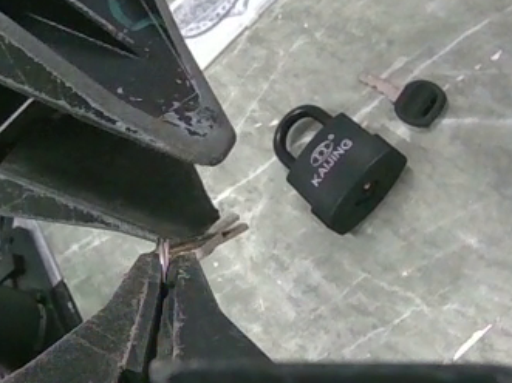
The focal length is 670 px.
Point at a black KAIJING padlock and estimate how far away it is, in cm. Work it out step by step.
Position in the image: (347, 167)
Edges: (303, 195), (359, 125)
Span in pixels = sqrt((359 - 303)^2 + (195 - 125)^2) = 90 px
Physical span: about 5.0 cm
Distance = focal length * physical span / span in pixels = 670 * 5.0 / 90 = 37.2 cm
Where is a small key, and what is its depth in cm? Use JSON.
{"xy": [419, 101], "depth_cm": 37.9}
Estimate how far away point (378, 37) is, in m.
0.420
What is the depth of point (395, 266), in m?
0.362
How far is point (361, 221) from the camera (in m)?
0.385
